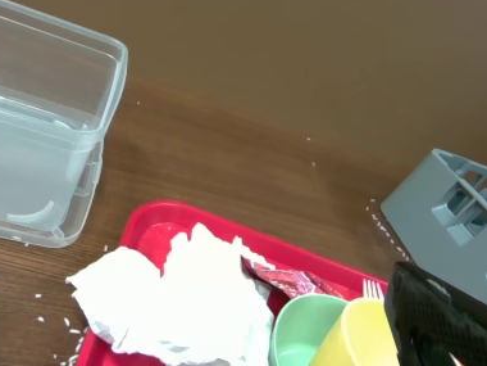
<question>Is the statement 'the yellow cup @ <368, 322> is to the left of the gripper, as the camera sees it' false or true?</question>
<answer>false</answer>
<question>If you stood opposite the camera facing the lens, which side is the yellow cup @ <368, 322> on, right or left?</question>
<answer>left</answer>
